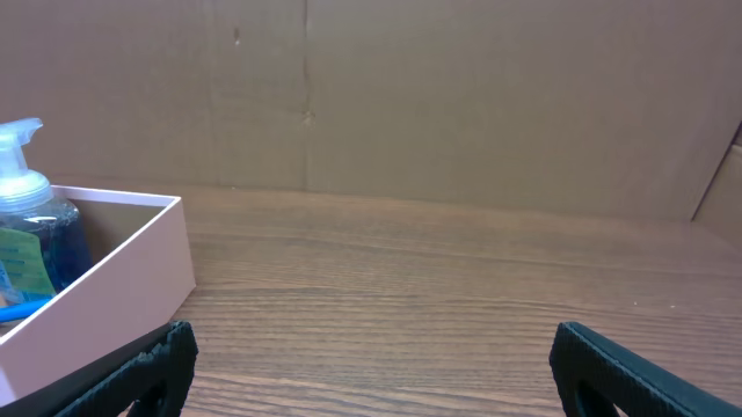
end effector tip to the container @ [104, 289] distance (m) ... 0.243
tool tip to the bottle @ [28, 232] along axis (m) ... 0.189
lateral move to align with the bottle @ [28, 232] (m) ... left: 0.273
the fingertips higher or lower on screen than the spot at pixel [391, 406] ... higher
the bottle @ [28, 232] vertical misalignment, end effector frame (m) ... down: 0.071
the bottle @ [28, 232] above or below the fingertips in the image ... above
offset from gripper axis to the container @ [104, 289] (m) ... left: 0.181, down: 0.087
